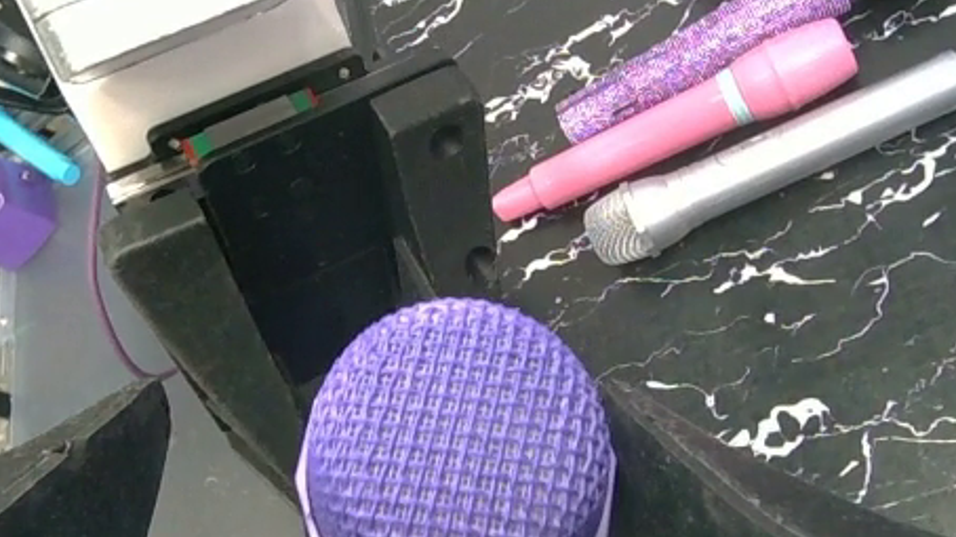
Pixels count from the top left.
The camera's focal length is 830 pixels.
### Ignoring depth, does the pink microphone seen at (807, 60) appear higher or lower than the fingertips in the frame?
higher

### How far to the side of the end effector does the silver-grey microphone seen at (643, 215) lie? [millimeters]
right by 154

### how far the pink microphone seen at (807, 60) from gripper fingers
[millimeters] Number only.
424

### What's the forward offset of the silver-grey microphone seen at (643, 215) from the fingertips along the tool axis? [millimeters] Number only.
268

